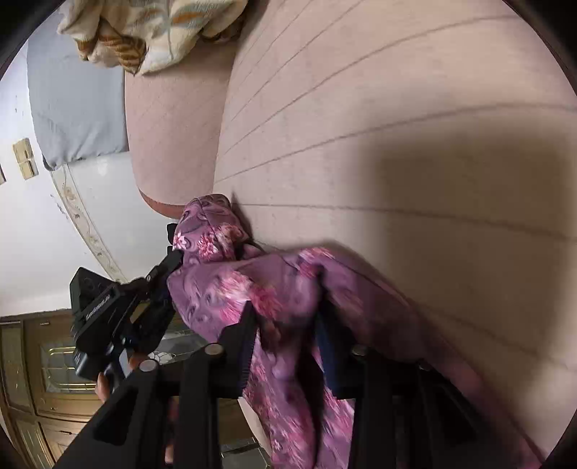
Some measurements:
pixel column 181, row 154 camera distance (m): 0.361
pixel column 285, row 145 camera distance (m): 0.138
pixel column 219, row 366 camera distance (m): 0.069
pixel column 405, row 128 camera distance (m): 0.060
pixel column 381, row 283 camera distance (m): 0.085
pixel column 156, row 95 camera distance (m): 0.249
